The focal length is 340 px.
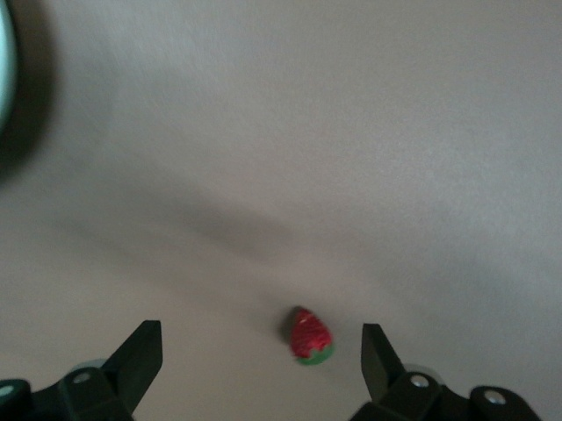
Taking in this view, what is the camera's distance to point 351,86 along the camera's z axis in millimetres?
214

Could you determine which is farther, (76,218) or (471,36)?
(76,218)

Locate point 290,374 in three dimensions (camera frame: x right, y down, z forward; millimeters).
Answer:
(5, 122, 259)

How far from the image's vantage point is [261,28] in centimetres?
20.8

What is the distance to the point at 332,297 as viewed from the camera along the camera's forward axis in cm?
24.5

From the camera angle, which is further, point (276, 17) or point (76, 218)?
point (76, 218)

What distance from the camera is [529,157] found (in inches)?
8.62

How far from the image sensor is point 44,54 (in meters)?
0.214

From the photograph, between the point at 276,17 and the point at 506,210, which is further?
the point at 506,210

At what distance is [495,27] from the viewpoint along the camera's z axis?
0.203m

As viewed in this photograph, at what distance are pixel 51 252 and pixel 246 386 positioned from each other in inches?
6.93

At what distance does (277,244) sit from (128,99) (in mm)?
137

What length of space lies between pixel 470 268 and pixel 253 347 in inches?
6.56

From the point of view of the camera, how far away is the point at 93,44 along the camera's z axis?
21.3 centimetres

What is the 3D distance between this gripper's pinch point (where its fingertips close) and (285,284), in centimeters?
8.1

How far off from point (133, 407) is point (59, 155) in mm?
181

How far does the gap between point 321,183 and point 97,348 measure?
212 mm

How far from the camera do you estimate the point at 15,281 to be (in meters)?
0.250

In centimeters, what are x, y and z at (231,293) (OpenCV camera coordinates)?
(-3.8, 5.7, 24.6)

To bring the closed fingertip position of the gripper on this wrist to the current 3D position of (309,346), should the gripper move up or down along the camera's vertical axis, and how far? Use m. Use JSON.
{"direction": "down", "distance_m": 0.029}

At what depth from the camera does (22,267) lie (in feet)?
0.811

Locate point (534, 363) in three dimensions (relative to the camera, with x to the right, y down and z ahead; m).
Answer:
(0.186, 0.111, 0.251)

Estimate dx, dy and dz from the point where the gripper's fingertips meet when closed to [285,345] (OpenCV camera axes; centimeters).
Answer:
(1.2, 3.6, 9.0)

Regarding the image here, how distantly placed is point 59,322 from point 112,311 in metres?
0.044

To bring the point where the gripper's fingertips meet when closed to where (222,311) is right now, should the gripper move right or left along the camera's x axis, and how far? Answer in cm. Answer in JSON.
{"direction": "left", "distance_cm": 3.5}
